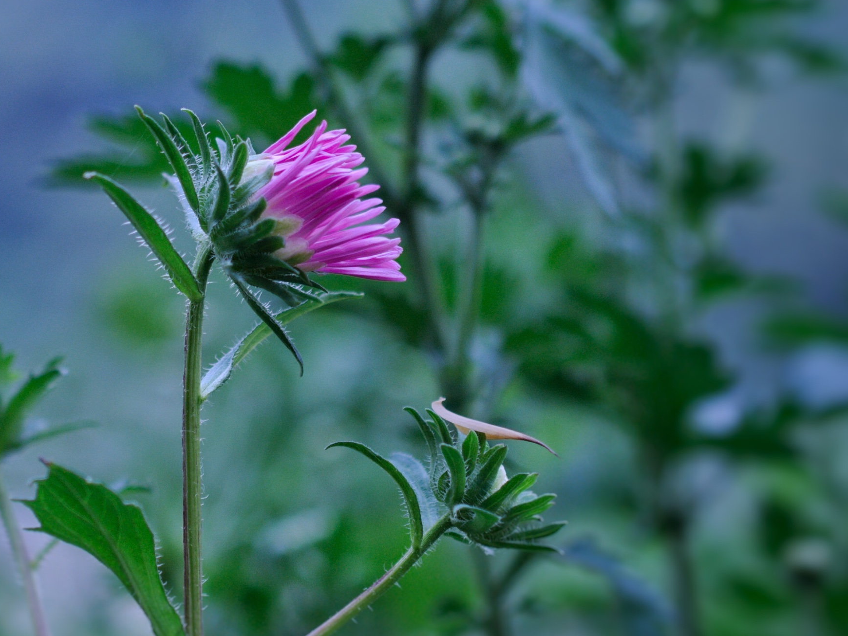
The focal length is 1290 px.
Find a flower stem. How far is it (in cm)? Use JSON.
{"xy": [31, 599], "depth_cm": 19.7}
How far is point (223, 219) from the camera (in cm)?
15.8
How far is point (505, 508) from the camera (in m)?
0.16
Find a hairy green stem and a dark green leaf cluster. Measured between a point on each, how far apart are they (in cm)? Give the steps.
Hairy green stem: pixel (191, 542), depth ≈ 17.1 cm
Dark green leaf cluster: pixel (465, 491), depth ≈ 16.1 cm
Offset across the image ≈ 3.6 cm
Depth offset = 17.1 - 16.1 = 1.0 cm
Distance = sqrt(offset across the image^2 + depth offset^2) = sqrt(3.6^2 + 1.0^2) = 3.7 cm
